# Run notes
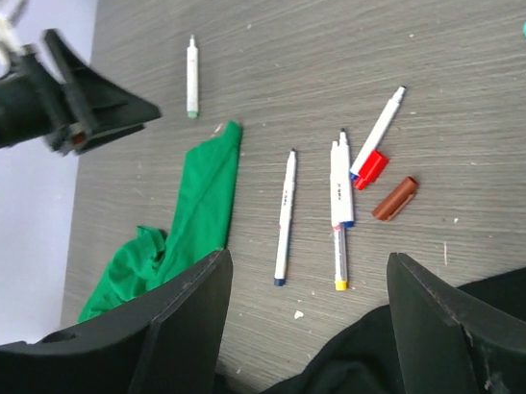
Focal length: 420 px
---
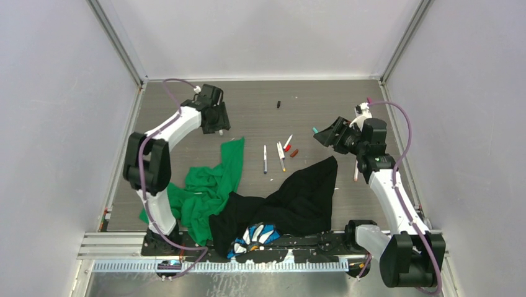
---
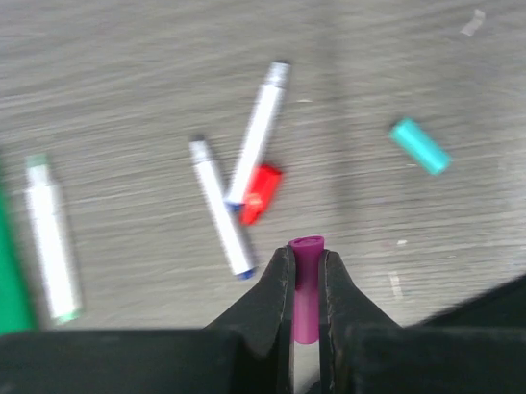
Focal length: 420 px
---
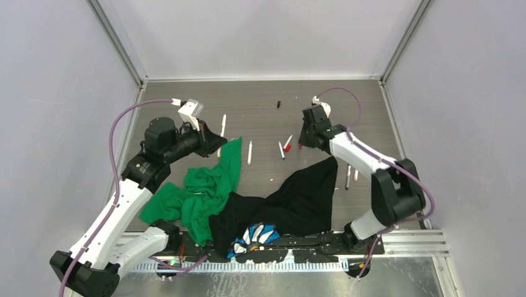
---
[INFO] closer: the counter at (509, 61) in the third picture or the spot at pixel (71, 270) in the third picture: counter at (509, 61) in the third picture
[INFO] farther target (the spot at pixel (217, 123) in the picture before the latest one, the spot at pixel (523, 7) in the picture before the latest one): spot at pixel (217, 123) in the picture before the latest one
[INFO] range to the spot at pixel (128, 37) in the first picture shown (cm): 71
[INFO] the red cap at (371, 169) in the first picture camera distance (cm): 32
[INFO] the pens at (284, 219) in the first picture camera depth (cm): 39
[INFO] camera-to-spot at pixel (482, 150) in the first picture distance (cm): 27
